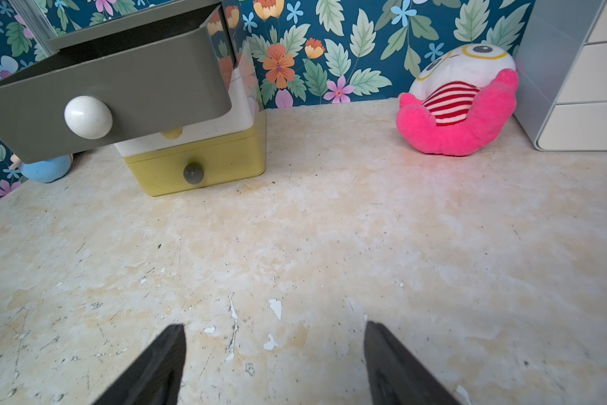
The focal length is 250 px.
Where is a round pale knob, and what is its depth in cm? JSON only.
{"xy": [88, 115], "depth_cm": 18.0}
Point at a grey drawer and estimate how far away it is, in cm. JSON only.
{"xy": [142, 61], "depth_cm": 17.6}
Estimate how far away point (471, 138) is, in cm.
29.3
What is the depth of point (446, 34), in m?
0.423
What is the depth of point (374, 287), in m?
0.225
